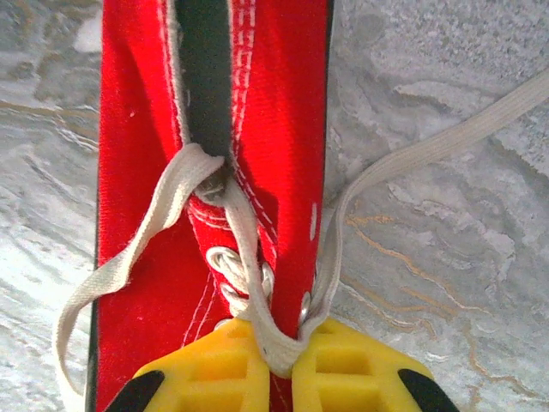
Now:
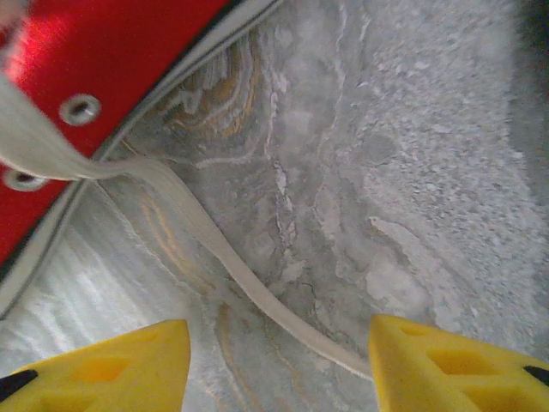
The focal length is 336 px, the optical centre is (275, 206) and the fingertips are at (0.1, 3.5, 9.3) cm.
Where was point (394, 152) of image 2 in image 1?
[383, 22]
